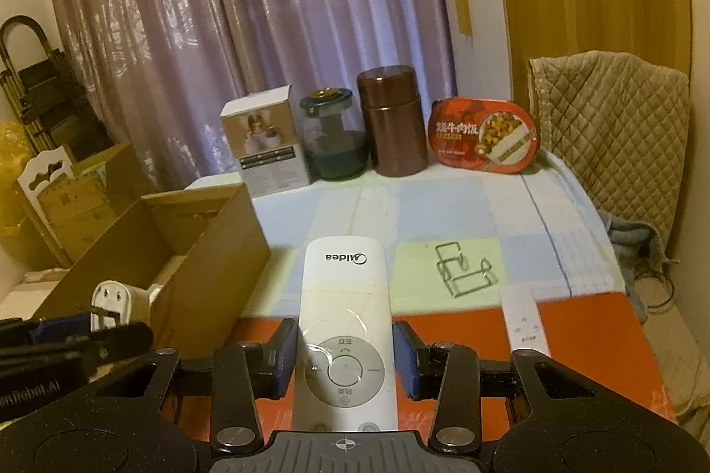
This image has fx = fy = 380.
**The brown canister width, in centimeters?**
10.6 cm

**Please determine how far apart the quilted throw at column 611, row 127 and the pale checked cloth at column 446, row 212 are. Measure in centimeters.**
43.5 cm

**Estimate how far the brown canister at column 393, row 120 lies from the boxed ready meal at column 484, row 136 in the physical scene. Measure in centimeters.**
16.6 cm

